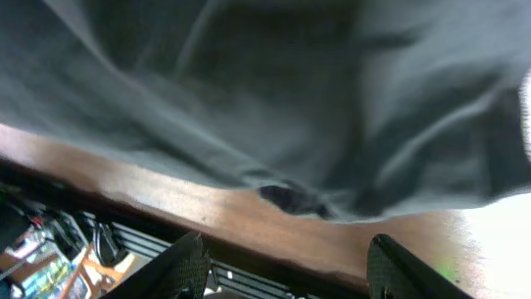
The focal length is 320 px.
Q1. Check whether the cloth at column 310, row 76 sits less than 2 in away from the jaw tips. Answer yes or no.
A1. No.

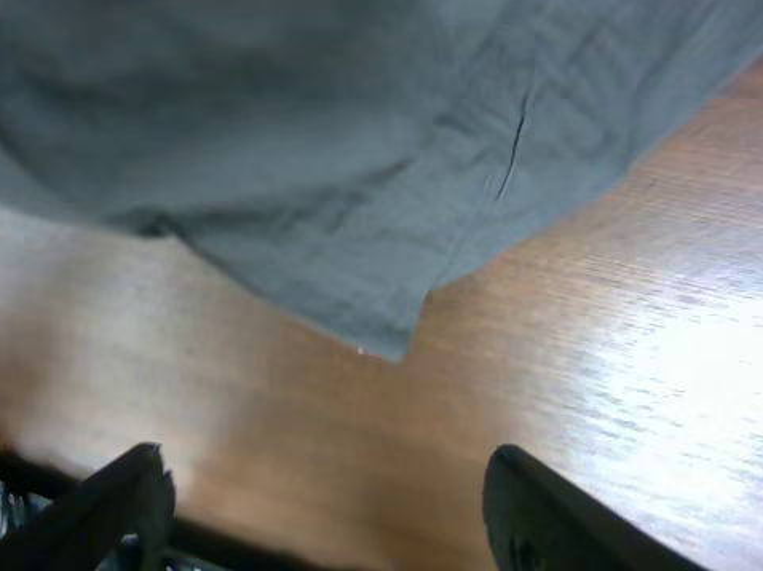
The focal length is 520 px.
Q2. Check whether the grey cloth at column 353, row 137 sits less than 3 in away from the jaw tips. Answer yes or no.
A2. No.

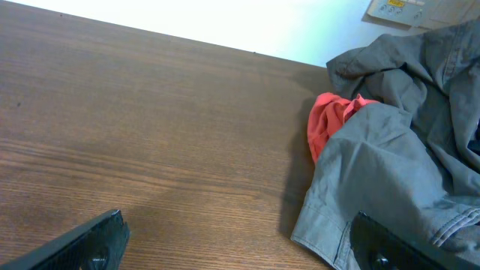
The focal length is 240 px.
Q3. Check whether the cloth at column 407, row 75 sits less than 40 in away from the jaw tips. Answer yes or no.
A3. Yes.

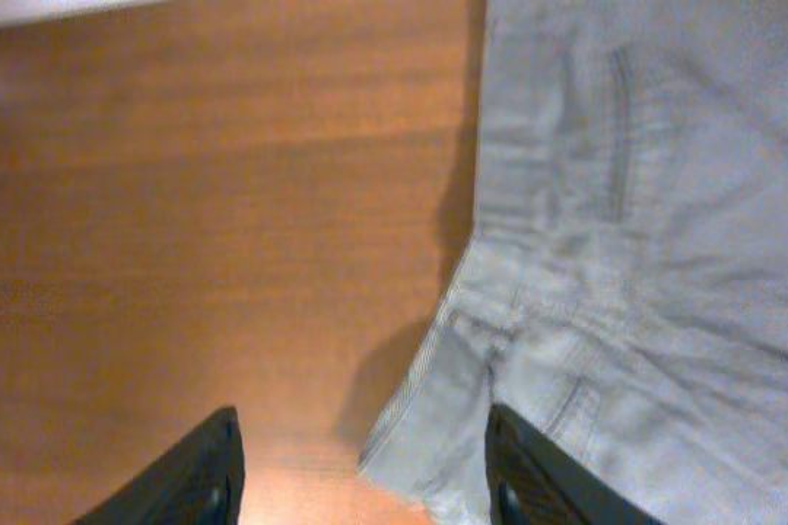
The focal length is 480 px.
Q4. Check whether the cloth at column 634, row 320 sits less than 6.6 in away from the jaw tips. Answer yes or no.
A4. No.

